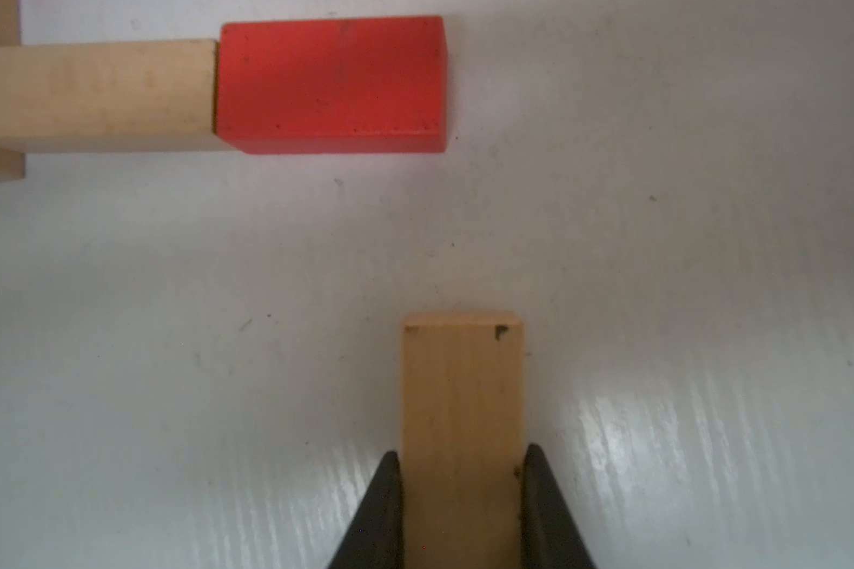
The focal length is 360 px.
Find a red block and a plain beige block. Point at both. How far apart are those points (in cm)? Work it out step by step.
Red block: at (326, 87), depth ~ 9.5 cm
Plain beige block: at (88, 96), depth ~ 10.5 cm
Difference across the image ~ 7.2 cm
Depth difference = 10.5 - 9.5 = 1.0 cm
Total distance = sqrt(difference across the image**2 + depth difference**2) = sqrt(7.2**2 + 1.0**2) = 7.3 cm
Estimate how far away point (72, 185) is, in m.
0.116
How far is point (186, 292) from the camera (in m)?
0.109
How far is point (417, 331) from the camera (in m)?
0.083
